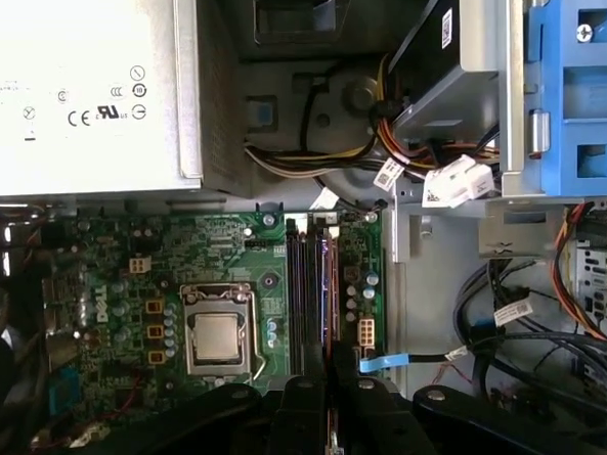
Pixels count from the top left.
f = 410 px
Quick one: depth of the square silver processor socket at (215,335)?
about 285 millimetres

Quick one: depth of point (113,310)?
about 281 millimetres

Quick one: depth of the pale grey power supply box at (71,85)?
about 141 millimetres

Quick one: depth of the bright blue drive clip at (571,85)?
about 138 millimetres

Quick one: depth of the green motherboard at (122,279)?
about 286 millimetres

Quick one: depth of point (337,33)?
about 145 millimetres

